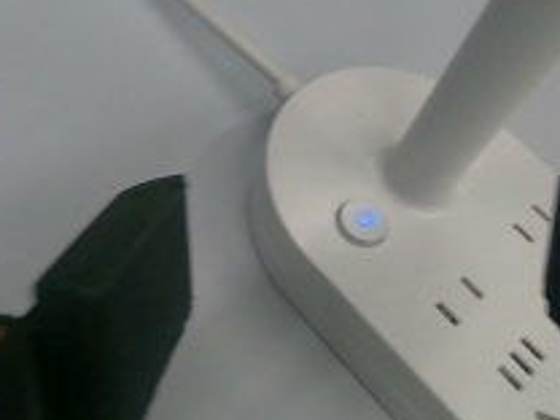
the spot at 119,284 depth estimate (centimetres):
7.1
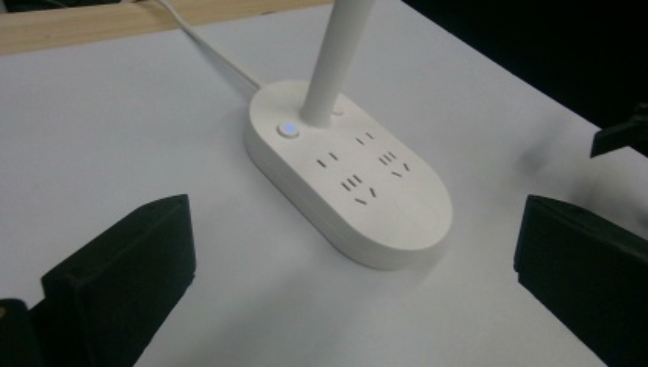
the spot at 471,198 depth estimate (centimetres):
30.1
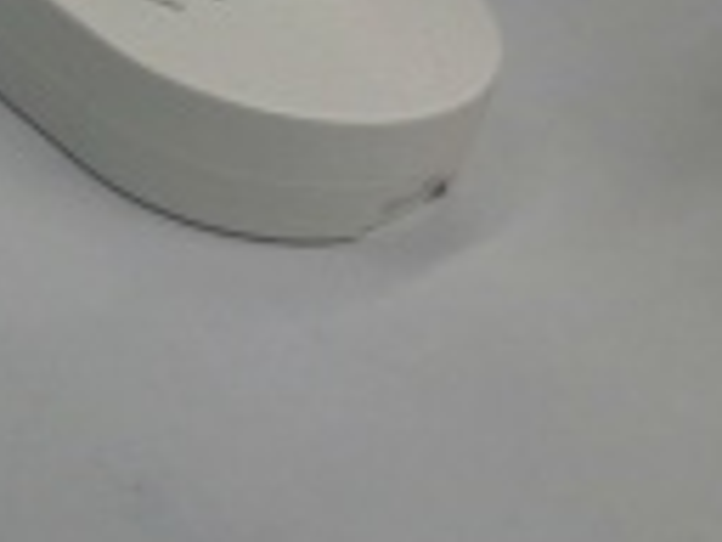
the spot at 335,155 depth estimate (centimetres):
23.0
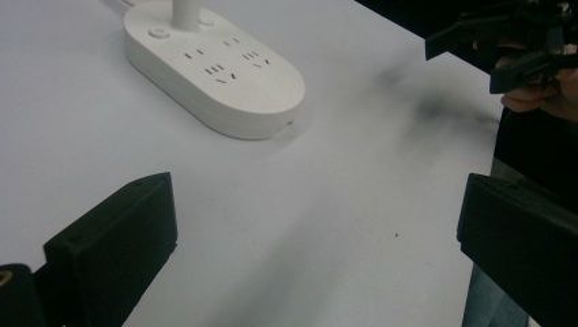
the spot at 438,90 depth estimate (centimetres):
40.5
